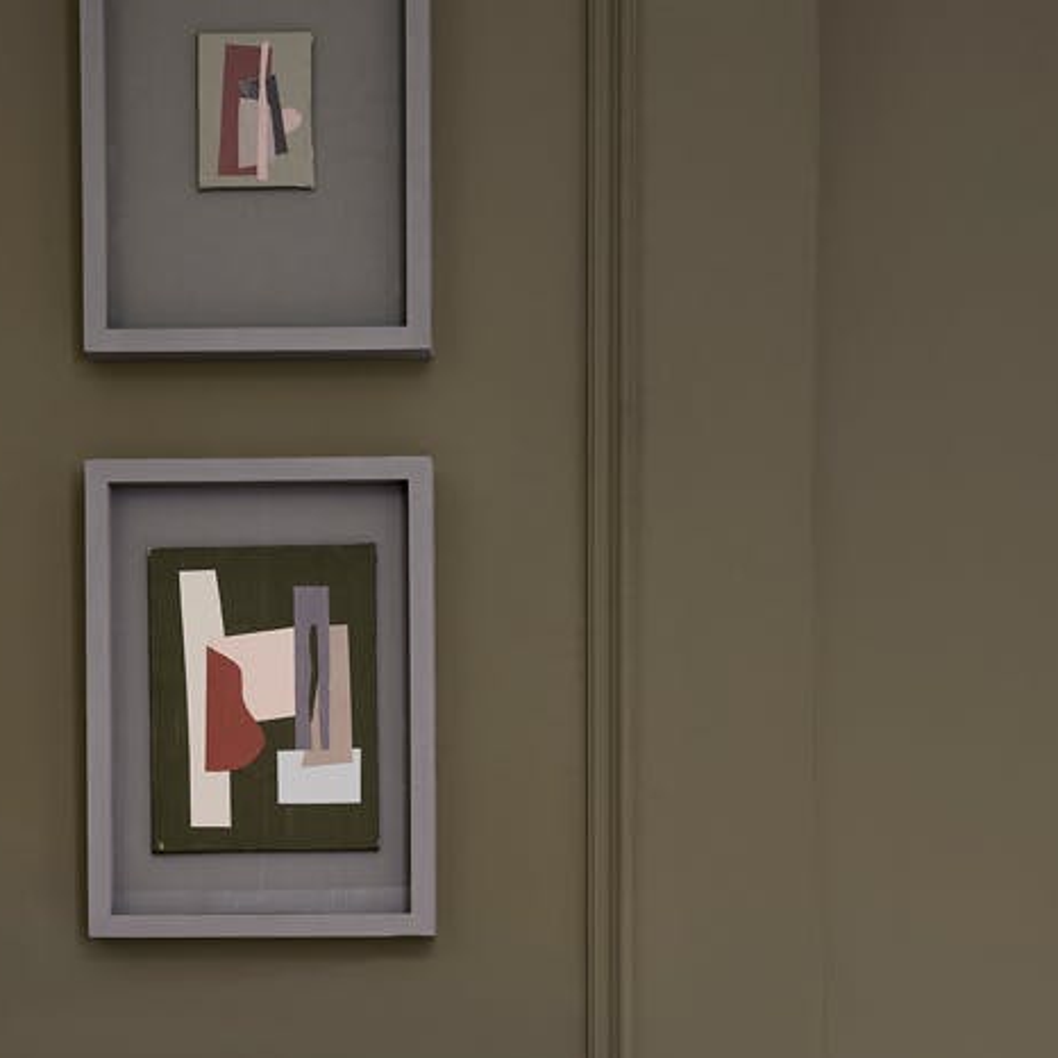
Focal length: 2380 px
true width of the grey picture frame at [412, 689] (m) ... 0.3
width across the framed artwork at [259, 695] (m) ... 0.3
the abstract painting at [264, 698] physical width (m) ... 0.2
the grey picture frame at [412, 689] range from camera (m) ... 2.0
